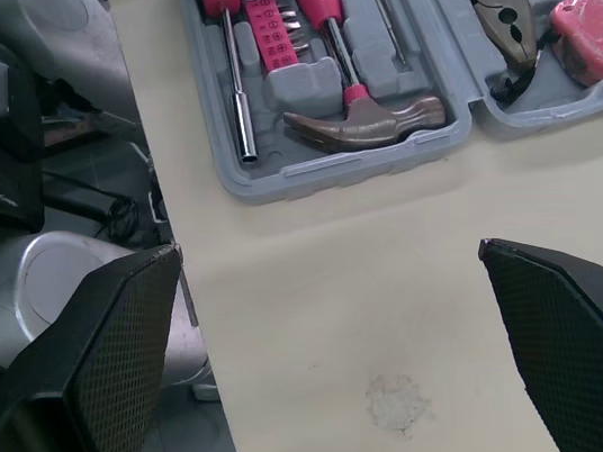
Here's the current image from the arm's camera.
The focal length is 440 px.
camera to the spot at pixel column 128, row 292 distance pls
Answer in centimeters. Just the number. 7.3
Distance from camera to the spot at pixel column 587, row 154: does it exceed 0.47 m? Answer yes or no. No.
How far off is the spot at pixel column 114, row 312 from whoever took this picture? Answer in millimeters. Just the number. 68
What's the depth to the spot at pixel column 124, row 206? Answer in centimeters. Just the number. 84.4
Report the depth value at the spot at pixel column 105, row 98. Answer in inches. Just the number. 15.4
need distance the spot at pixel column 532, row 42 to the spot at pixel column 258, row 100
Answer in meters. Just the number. 0.139
